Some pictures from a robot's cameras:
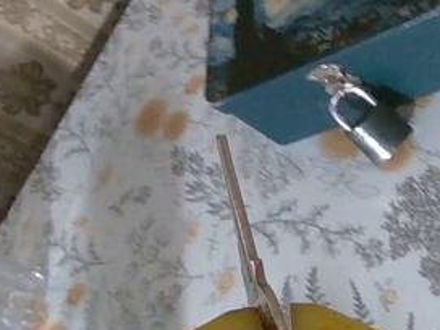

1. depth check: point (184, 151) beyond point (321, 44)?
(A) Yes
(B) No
A
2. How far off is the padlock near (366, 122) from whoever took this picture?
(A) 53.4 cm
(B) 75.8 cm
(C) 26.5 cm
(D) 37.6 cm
D
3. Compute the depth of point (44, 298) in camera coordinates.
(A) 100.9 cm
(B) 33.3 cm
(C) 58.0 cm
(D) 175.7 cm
C
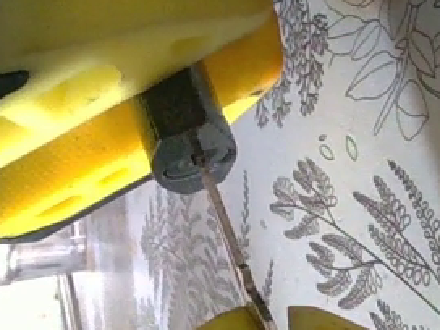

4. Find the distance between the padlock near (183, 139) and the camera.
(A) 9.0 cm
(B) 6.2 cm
A
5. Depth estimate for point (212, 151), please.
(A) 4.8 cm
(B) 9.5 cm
B
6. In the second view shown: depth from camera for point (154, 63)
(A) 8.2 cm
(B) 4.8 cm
A
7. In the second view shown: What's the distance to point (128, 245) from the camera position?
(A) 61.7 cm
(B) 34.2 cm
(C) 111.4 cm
B
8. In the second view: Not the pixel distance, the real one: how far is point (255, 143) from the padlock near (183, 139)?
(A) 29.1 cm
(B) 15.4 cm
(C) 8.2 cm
C
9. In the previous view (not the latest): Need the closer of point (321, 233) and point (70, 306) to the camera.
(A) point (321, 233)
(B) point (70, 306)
A
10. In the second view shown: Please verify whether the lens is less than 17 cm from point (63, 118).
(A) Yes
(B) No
A
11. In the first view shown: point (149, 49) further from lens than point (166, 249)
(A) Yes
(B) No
A
